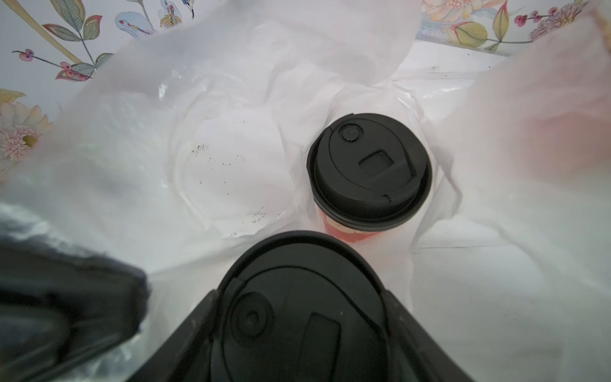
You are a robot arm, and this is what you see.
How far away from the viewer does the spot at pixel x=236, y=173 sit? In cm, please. Approx. 37.5 cm
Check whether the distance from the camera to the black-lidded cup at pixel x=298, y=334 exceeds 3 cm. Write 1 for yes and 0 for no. 1
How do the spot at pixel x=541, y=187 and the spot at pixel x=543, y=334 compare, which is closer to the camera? The spot at pixel x=543, y=334
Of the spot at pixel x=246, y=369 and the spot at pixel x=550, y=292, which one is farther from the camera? The spot at pixel x=550, y=292
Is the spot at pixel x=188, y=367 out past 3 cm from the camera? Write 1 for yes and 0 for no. 1
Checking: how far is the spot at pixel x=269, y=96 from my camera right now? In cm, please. Approx. 45.3 cm
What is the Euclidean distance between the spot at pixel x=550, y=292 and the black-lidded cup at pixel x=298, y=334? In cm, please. Approx. 34.1 cm
